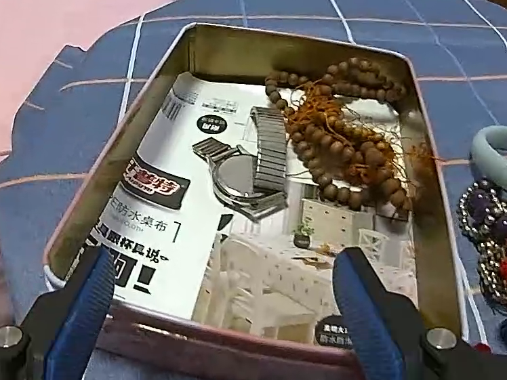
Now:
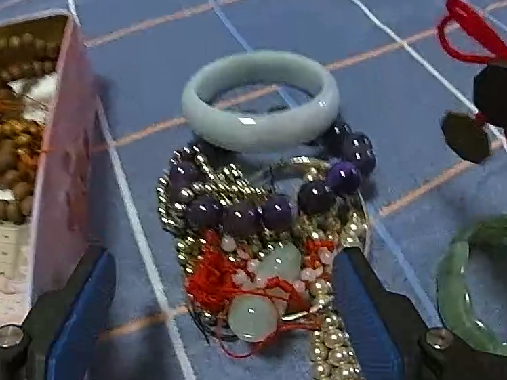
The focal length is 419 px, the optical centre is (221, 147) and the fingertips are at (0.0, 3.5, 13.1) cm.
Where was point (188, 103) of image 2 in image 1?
[482, 152]
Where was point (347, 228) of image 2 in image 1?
out of view
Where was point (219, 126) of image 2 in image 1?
[504, 173]
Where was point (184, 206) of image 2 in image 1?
[491, 220]
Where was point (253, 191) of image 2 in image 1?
out of view
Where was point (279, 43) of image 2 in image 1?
out of view
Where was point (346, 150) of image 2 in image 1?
out of view
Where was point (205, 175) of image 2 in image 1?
[496, 203]
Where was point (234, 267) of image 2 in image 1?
out of view
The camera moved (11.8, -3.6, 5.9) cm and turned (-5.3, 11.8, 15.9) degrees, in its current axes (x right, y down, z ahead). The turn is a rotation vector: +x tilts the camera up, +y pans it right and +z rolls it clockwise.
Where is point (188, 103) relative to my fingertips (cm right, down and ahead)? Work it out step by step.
Same point in image 1: (482, 152)
Lens distortion: too large to triangulate
Depth: about 18.2 cm
Right of the camera = (x - centre x) * depth / focal length = (188 - 221) * 18.2 / 419 = -1.4 cm
Down from the camera = (y - centre y) * depth / focal length = (103 - 147) * 18.2 / 419 = -1.9 cm
From the fingertips = (right, down, depth) - fingertips = (-1.4, -1.9, 18.2) - (0.0, 3.5, 13.1) = (-1.4, -5.4, 5.1) cm
Is that point where the fingertips would close? no
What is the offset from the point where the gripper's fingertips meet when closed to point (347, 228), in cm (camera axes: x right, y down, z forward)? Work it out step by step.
Same point in image 1: out of view, so can't triangulate
Depth: about 14.5 cm
Right of the camera: about 4.6 cm
Down from the camera: about 3.0 cm
From the fingertips = (right, down, depth) - fingertips = (4.6, 3.0, 14.5) - (0.0, 3.5, 13.1) = (4.6, -0.5, 1.4) cm
Is that point where the fingertips would close? maybe
